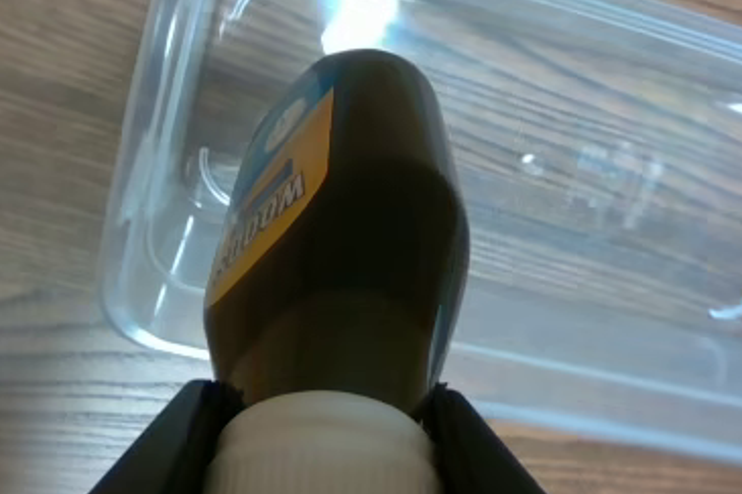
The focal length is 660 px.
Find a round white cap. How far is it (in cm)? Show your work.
Position in the image: (324, 480)
Edge pixels: (210, 470), (434, 470)
Apparent size = 434 - 210 = 224 px
Real size ~ 2.6 cm
Depth = focal length * real size / apparent size = 660 * 2.6 / 224 = 7.7 cm
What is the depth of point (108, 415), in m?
0.310
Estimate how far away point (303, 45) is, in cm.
27.0
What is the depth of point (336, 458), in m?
0.073
